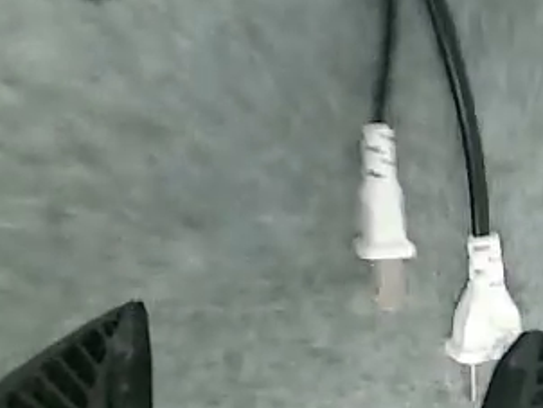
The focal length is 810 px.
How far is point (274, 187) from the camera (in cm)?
23.8
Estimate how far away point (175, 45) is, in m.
0.224
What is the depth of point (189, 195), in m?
0.233
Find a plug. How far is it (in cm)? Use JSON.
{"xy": [383, 245], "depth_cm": 24.8}
